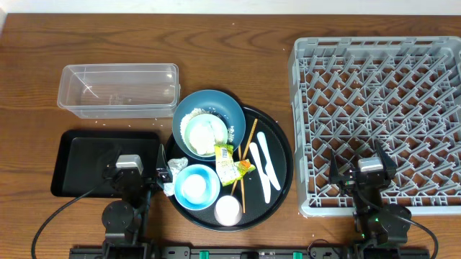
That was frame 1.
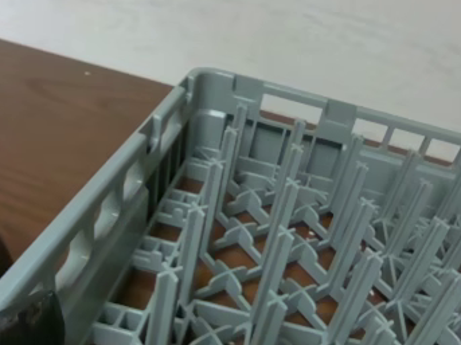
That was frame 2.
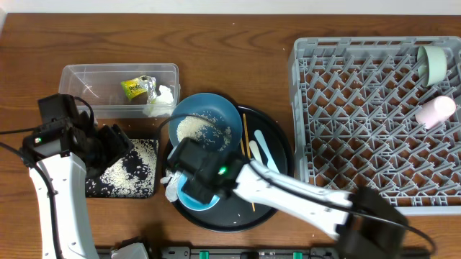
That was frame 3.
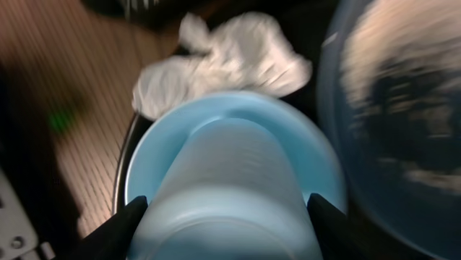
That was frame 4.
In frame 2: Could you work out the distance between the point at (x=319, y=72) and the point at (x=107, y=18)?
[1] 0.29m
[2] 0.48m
[1] 0.29m
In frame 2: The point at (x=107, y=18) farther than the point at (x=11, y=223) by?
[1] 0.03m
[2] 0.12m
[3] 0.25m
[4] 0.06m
[3] 0.25m
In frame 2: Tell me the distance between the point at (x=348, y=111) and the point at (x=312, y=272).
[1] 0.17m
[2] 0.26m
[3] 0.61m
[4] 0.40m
[1] 0.17m
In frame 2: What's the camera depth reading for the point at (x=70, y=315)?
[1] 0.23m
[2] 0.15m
[1] 0.23m
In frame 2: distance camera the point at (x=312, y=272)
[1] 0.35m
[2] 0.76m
[1] 0.35m
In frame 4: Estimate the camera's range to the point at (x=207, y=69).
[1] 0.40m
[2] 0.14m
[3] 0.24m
[2] 0.14m
